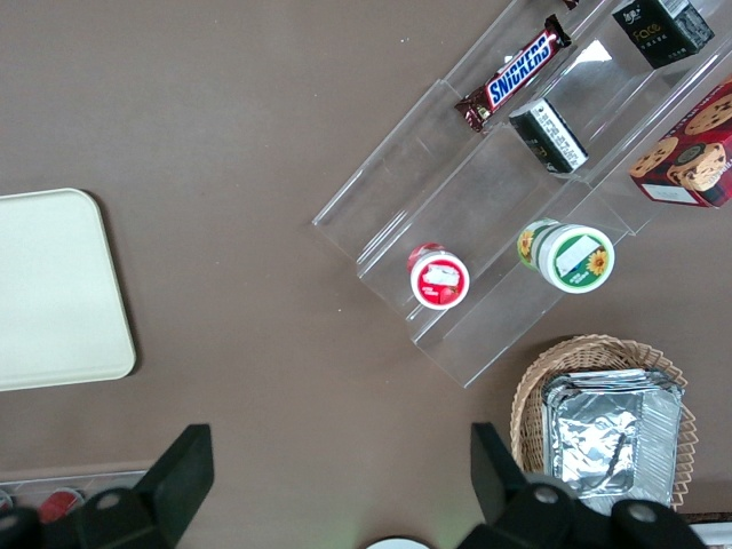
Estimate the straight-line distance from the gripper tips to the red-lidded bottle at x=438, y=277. 27.5 cm
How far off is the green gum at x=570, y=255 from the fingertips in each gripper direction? Right 16.6 cm, then up 4.4 cm, then forward 20.1 cm
